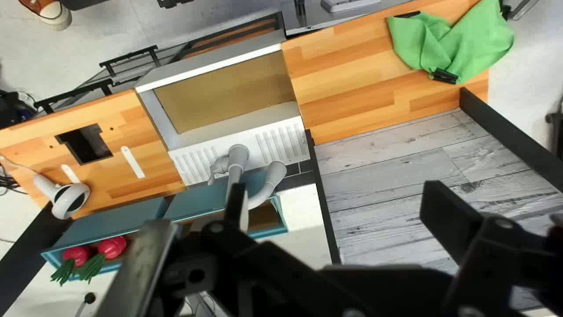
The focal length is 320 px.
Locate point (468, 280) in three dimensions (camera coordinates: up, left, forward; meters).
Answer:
(-0.030, -0.047, 0.081)

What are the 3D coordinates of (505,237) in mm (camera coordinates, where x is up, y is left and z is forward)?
(-26, -75, 110)

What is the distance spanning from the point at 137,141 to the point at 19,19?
829 mm

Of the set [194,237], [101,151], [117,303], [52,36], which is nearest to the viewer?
[117,303]

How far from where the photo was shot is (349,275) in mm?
93

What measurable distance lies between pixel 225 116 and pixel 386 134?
15.27 inches

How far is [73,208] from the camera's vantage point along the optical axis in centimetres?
81.2

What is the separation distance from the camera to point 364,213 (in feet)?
1.84

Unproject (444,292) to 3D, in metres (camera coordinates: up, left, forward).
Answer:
(-0.034, -0.042, 0.083)

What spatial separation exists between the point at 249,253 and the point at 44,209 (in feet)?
3.13

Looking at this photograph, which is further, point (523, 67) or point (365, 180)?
point (523, 67)

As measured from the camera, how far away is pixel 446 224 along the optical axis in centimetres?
13.9

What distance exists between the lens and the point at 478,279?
0.08 m

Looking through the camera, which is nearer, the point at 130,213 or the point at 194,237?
the point at 194,237

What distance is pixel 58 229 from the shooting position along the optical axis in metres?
0.84

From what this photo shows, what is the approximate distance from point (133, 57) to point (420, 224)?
1.11 metres

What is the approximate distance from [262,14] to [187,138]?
1.978 ft

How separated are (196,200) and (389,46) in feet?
1.78

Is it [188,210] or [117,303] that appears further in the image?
[188,210]

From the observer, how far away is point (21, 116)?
128.6 centimetres

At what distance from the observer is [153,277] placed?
0.09 metres

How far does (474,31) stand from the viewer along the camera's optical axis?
63.6 centimetres

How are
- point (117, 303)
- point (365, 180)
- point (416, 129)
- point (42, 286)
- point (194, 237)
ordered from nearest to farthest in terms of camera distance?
point (117, 303), point (194, 237), point (365, 180), point (416, 129), point (42, 286)
